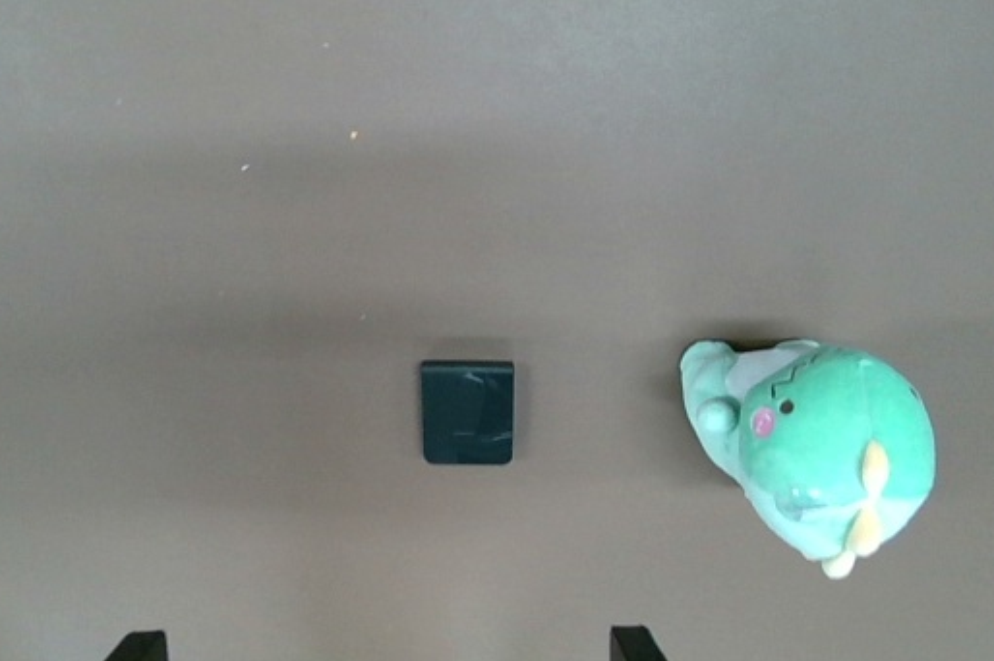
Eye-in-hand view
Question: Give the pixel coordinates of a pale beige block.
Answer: no pale beige block in view

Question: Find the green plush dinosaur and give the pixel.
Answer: (822, 449)

